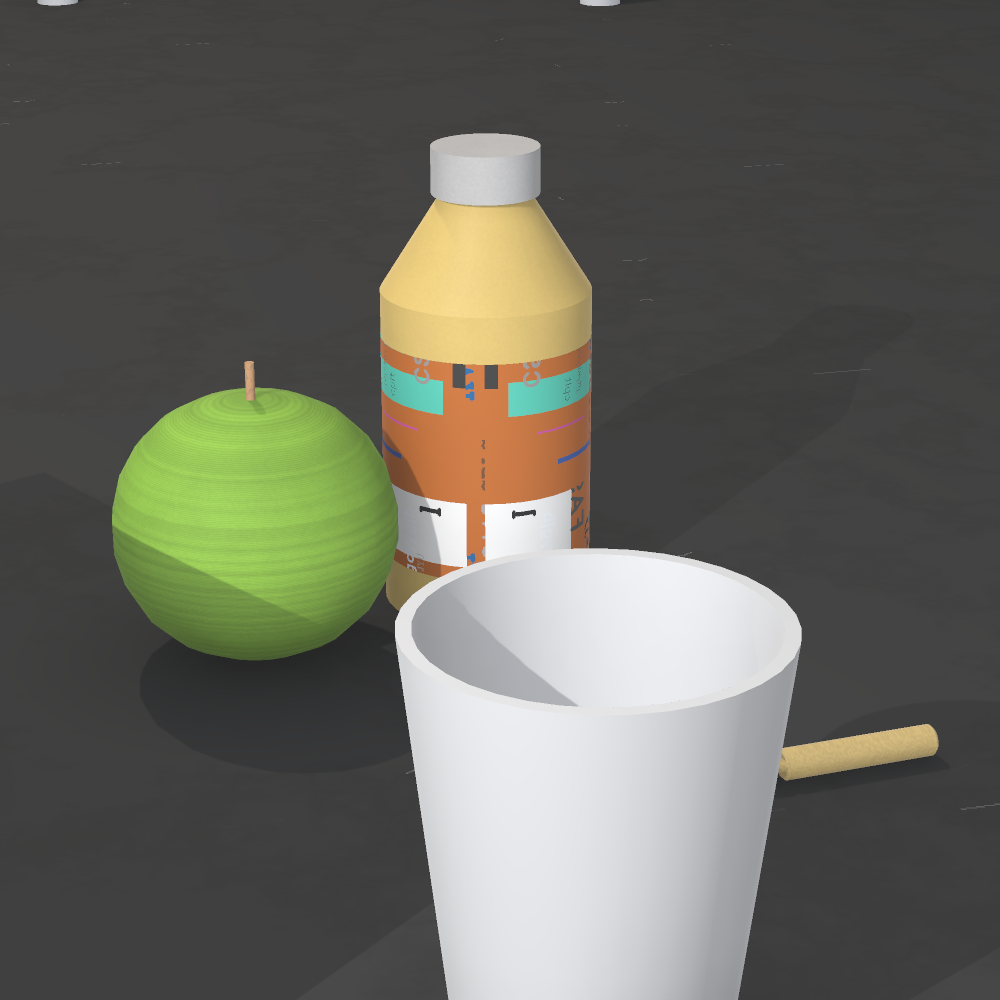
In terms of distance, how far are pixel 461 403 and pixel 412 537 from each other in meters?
0.045

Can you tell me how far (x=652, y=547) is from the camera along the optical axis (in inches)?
28.40

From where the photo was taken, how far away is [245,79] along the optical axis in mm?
1405

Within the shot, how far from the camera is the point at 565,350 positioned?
644mm

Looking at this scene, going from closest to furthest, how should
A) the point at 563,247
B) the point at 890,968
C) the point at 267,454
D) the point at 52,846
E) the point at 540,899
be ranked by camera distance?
the point at 540,899, the point at 890,968, the point at 52,846, the point at 267,454, the point at 563,247

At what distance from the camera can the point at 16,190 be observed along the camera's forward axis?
114.8cm

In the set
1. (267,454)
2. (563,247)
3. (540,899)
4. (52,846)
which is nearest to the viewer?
(540,899)

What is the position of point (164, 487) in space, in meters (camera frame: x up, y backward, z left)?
(0.003, -0.613, 0.087)

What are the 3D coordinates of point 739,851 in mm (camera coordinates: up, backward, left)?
(-63, -426, -43)

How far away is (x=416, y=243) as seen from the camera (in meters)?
0.647

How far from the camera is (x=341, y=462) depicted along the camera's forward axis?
620 mm

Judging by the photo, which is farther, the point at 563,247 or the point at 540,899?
the point at 563,247

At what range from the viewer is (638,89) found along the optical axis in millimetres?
1375

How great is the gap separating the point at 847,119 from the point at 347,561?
751 mm

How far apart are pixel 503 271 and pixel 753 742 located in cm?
24.6

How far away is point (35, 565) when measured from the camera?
2.326 feet

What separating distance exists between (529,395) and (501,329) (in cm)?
2.1

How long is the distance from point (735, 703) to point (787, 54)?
1122mm

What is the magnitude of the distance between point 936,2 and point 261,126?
59.1cm

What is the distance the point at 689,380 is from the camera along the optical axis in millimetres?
873

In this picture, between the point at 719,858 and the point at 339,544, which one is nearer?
the point at 719,858

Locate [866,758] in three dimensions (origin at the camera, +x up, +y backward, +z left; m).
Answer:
(-0.063, -0.583, -0.090)
